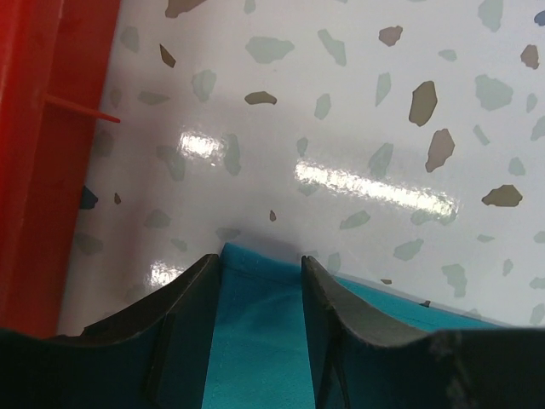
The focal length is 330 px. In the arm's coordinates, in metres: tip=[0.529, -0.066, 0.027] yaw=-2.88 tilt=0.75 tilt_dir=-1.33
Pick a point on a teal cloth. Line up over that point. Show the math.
Teal cloth: at (258, 366)
Spot straight below the gripper: (260, 258)
Offset right in the picture ≈ -0.001 m
Offset up in the picture ≈ -0.057 m
Picture right, in the arm's axes = (cos(yaw), sin(yaw)) = (cos(-2.88), sin(-2.88)) = (-0.966, -0.259)
Picture up, in the arm's axes = (-sin(yaw), cos(yaw)) = (0.259, -0.966)
Move = offset right × picture right + offset up × picture up = -0.001 × (-0.966, -0.259) + (-0.057) × (0.259, -0.966) = (-0.014, 0.055) m
Goal = tip + move = (0.529, -0.066) + (-0.014, 0.055) = (0.515, -0.011) m
Length of the move = √((-0.014)² + 0.055²) = 0.057 m
Lined up before the move (within 0.02 m)? 0.057 ≥ 0.02, so no
